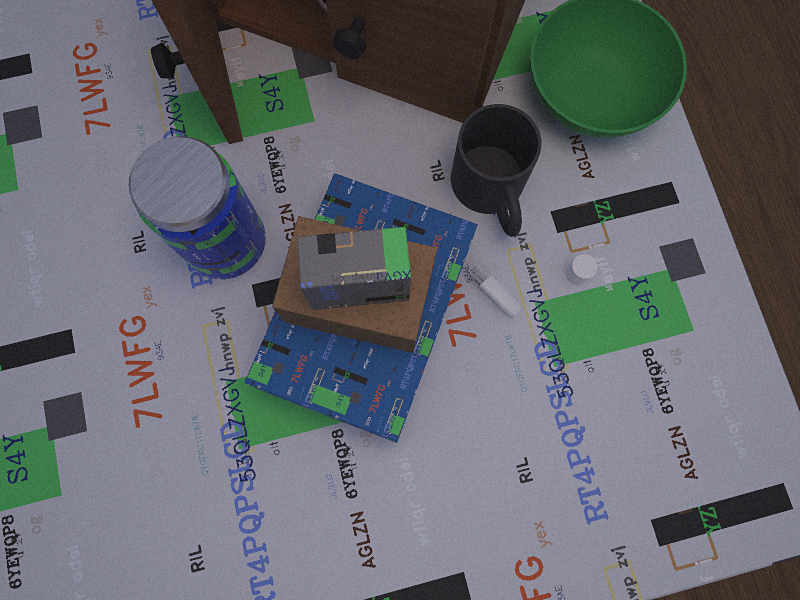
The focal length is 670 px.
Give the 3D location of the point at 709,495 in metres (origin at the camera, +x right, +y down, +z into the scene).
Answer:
(0.263, 0.166, 0.570)

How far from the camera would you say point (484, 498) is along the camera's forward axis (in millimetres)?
569

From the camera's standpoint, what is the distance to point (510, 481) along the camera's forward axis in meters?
0.572

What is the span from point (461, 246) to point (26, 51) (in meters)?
0.474

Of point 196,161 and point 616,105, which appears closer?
point 196,161

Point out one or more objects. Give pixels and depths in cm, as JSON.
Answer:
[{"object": "mug", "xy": [495, 154], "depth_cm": 63.4}, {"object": "bowl", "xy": [607, 66], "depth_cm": 65.5}]

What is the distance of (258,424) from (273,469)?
0.040 meters

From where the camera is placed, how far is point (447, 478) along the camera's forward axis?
0.572m

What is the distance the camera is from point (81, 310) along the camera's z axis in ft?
1.976

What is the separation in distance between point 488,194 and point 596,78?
0.184 metres

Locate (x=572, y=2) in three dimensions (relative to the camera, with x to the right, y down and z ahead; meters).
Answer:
(0.157, -0.272, 0.614)

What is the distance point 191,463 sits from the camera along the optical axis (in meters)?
0.573

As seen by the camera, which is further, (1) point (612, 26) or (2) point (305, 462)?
(1) point (612, 26)

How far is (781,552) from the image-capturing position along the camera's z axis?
561 mm

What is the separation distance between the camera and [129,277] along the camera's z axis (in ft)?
1.999

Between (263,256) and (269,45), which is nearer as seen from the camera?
(263,256)

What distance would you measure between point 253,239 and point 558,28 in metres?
0.346

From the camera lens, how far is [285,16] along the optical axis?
0.657m
